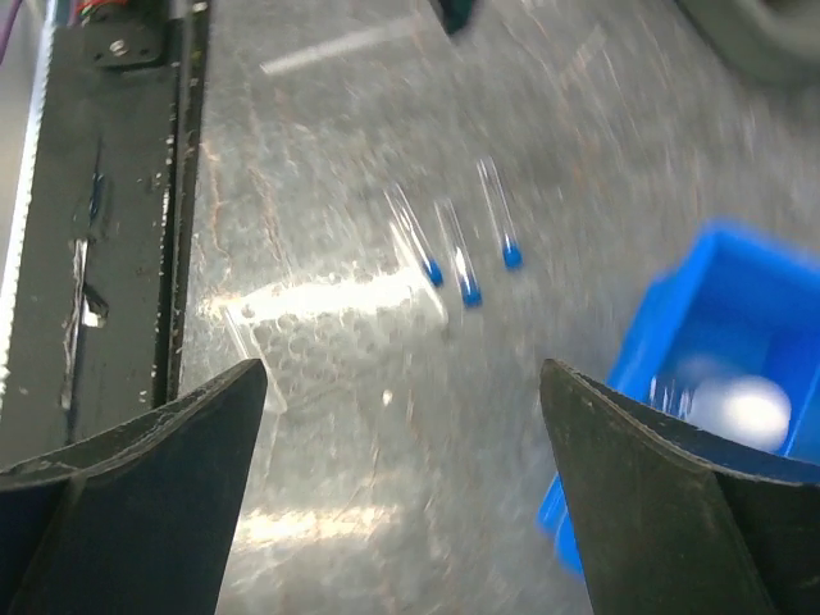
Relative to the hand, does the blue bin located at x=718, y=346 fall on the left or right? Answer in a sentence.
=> For alignment with the blue bin located at x=718, y=346, the direction of travel is right.
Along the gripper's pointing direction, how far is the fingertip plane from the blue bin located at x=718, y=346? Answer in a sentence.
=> Along where the gripper points, the separation between its tips and the blue bin located at x=718, y=346 is 11.4 centimeters.
